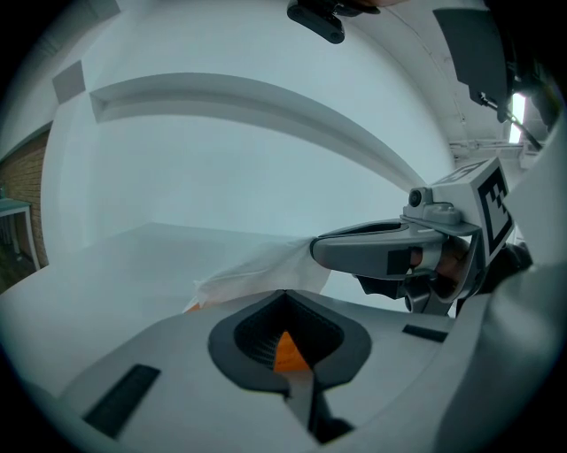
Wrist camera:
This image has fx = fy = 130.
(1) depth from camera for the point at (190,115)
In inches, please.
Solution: 19.7 inches
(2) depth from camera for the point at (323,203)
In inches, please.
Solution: 33.4 inches
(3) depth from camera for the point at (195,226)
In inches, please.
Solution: 24.8 inches
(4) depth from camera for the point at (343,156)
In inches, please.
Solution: 32.7 inches
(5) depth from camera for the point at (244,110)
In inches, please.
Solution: 23.0 inches
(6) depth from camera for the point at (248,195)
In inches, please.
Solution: 27.2 inches
